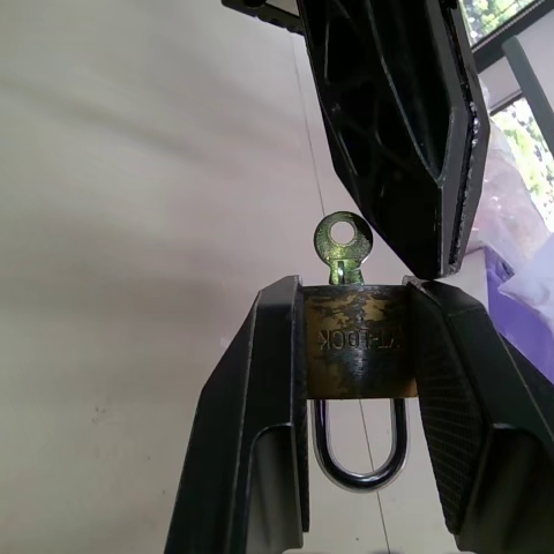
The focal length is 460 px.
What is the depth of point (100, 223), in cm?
22.2
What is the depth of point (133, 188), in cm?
24.8
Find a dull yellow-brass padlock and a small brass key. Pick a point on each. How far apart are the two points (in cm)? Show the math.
Dull yellow-brass padlock: at (354, 343), depth ~ 9.5 cm
Small brass key: at (343, 245), depth ~ 10.5 cm
Difference across the image ~ 2.1 cm
Depth difference = 10.5 - 9.5 = 1.0 cm
Straight-line distance = sqrt(difference across the image**2 + depth difference**2) = sqrt(2.1**2 + 1.0**2) = 2.3 cm
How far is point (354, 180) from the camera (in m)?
0.098
